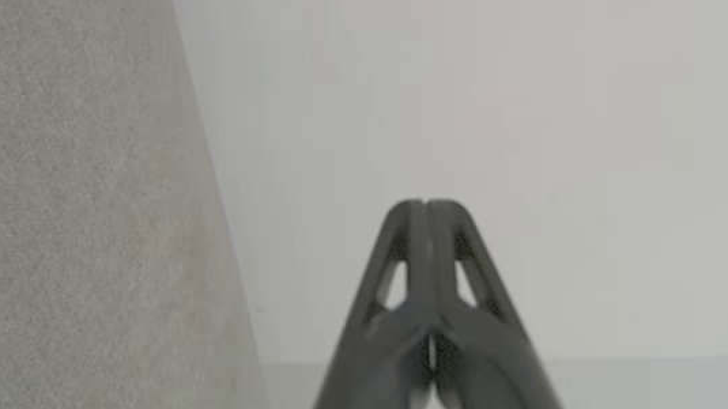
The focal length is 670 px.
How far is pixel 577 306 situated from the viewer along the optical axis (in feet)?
2.56

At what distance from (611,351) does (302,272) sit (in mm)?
390

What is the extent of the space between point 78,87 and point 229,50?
1.138 feet

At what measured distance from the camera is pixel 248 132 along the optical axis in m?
0.67

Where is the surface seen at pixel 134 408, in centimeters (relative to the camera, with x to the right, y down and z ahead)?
(-10.3, 9.1, 32.6)

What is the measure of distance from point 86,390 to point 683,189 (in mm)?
570

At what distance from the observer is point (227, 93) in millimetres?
639

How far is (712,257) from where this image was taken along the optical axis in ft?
2.31

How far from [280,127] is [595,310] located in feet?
1.38

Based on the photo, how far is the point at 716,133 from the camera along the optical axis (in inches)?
23.60

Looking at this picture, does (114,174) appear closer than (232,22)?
Yes

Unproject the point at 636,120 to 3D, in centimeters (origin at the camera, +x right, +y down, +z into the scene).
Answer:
(25.7, -7.9, 60.6)

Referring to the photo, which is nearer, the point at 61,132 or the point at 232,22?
the point at 61,132

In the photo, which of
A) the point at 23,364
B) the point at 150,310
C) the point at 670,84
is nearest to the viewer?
the point at 23,364

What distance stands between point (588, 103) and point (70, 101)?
1.542ft

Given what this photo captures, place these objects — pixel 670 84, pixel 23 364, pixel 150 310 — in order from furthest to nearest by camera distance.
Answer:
pixel 670 84
pixel 150 310
pixel 23 364

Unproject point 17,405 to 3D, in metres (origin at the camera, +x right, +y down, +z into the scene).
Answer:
(-0.115, 0.066, 0.243)

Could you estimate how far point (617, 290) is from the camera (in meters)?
0.76

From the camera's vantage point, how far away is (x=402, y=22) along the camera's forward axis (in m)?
0.57

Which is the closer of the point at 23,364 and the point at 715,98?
the point at 23,364

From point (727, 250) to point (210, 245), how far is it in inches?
21.50

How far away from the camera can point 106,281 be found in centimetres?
29.9

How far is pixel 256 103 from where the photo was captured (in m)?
0.65
